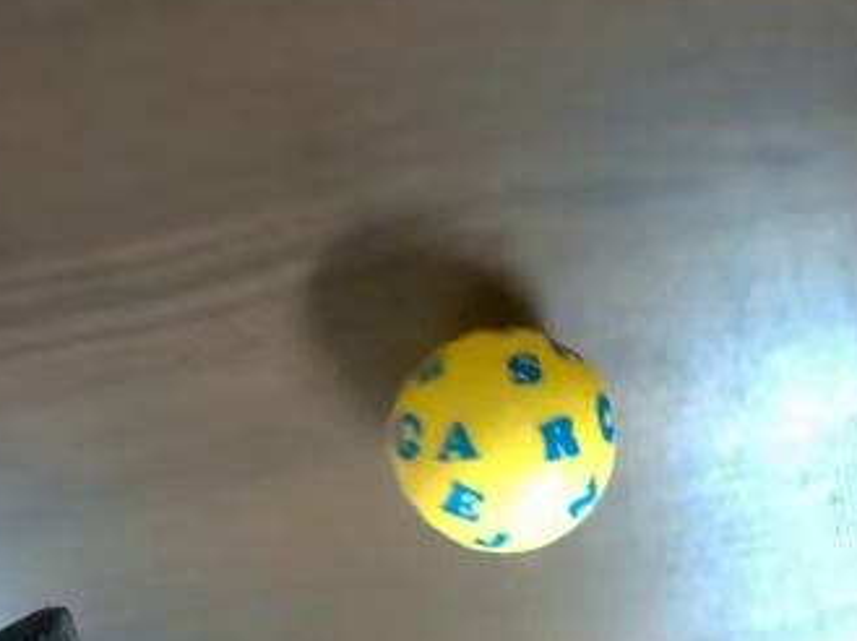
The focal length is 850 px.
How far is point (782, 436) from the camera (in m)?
0.30
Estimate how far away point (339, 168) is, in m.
0.24
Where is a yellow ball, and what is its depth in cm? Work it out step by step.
Location: (504, 418)
Opposite edges: (392, 440), (616, 440)
Apparent size = 616 − 392 = 224 px
Real size ≈ 6.2 cm
Distance from the camera = focal length × real size / apparent size = 850 × 6.2 / 224 = 23.5 cm
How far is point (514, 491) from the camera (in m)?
0.22
